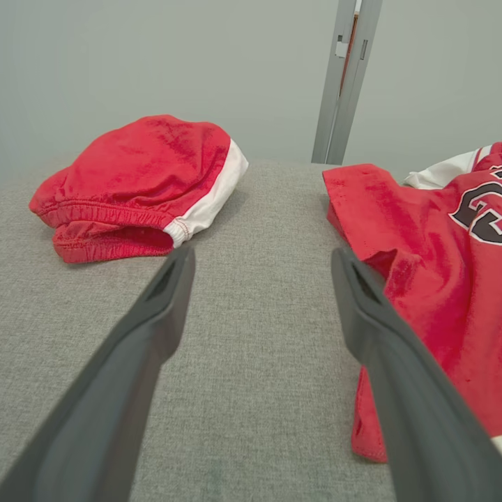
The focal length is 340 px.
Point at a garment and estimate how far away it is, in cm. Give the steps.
Pixel: (142, 190)
Edges: (54, 244), (228, 135)
Size in pixels = sqrt((228 - 54)^2 + (244 - 135)^2) = 205 px
Real size: about 17.6 cm
Distance from the camera = focal length * real size / size in pixels = 340 * 17.6 / 205 = 29.2 cm
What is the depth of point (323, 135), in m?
0.744
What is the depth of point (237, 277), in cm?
25.5
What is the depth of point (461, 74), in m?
0.662
